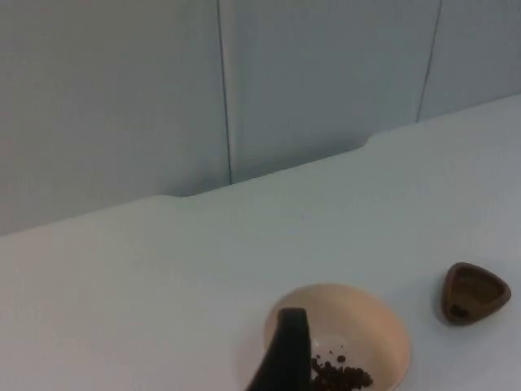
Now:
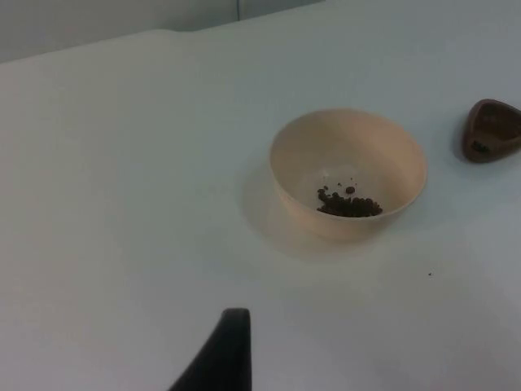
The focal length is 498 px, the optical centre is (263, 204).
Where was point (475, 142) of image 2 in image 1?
[454, 305]
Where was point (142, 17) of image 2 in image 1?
[145, 186]
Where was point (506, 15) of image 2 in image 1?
[473, 172]
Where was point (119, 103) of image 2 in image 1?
[122, 271]
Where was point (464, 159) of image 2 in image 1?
[445, 321]
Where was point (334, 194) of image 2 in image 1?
[327, 363]
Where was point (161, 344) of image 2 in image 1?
out of view
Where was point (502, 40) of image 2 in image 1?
[471, 197]
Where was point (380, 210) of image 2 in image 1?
[371, 381]
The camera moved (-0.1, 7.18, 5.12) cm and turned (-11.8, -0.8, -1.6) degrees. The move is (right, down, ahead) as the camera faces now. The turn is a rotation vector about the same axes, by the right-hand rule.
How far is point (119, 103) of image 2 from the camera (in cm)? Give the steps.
In image 1: (122, 271)
Lens distortion: small
With the camera's turn undone = (122, 271) rotated by (11.8, 0.8, 1.6) degrees = (130, 164)
Parallax in y = 164 - 103 = 61 px
Pixels from centre = 164 - 204 = -40 px
Depth = (focal length * move down - pixels from centre * move ahead) / parallax = (498 * 7.18 - (-40) * 5.12) / 61 = (3575.64 - (-204.8)) / 61 = 3780.44 / 61 = 62.0 cm
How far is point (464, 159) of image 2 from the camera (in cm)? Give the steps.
In image 1: (445, 321)
Lens distortion: small
With the camera's turn undone = (445, 321) rotated by (11.8, 0.8, 1.6) degrees = (446, 222)
Parallax in y = 222 - 159 = 63 px
Pixels from centre = 222 - 204 = 18 px
Depth = (focal length * move down - pixels from centre * move ahead) / parallax = (498 * 7.18 - 18 * 5.12) / 63 = (3575.64 - 92.16) / 63 = 3483.48 / 63 = 55.3 cm
